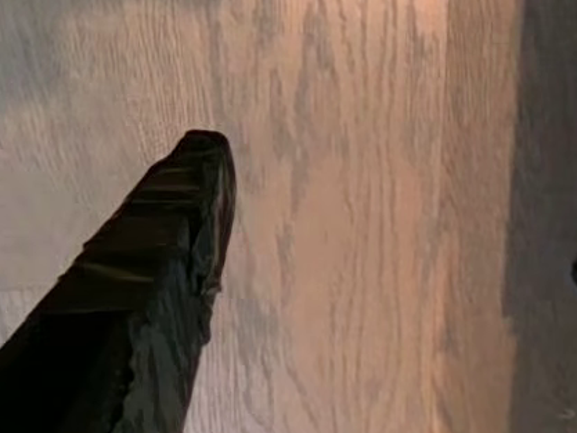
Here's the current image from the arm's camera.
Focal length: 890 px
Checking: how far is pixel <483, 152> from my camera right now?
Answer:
21.1 inches
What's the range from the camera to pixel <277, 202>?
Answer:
21.2 inches
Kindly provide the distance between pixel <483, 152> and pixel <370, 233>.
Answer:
3.4 inches
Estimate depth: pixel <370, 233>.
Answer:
21.8 inches
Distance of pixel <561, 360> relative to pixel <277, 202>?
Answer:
9.6 inches
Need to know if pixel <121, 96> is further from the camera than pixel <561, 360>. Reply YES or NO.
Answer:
NO
